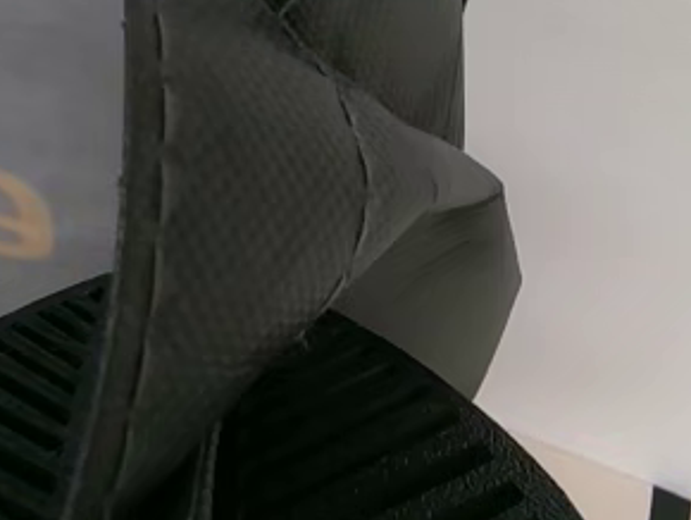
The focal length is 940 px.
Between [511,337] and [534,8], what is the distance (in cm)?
16.9

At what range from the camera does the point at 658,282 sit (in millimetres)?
361

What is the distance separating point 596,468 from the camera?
46.4cm

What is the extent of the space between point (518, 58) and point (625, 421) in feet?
0.665

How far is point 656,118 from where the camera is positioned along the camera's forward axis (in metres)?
0.304

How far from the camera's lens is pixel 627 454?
17.88 inches

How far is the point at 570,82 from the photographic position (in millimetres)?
304

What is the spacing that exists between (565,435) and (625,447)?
0.027 m

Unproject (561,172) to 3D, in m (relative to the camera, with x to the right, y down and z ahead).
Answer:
(0.074, -0.030, 0.334)

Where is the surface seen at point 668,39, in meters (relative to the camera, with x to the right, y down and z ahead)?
(0.093, -0.064, 0.281)

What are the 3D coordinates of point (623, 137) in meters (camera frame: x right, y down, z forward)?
(0.089, -0.040, 0.314)

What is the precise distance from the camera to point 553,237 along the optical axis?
1.184 feet

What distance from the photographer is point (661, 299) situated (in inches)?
14.48

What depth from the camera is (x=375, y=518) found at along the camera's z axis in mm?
82

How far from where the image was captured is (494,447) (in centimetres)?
9.0
